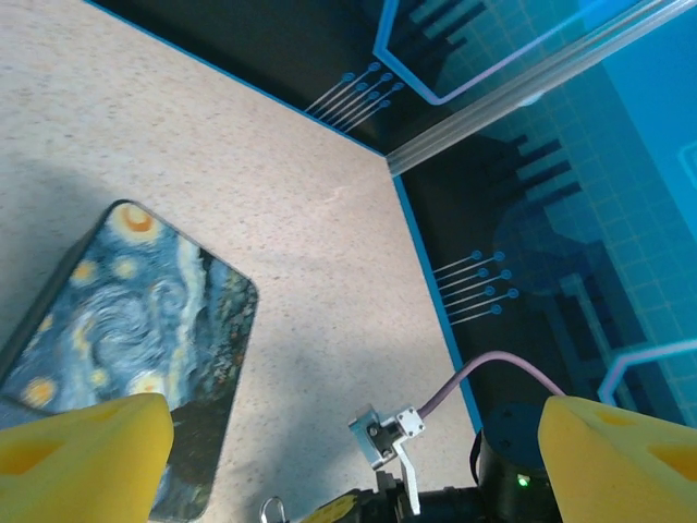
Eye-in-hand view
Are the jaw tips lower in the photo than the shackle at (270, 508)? No
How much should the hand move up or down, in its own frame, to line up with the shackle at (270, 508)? Down by 0.284 m
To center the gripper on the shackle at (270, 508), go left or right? Left!
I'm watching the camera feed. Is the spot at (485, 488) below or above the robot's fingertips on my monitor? Below
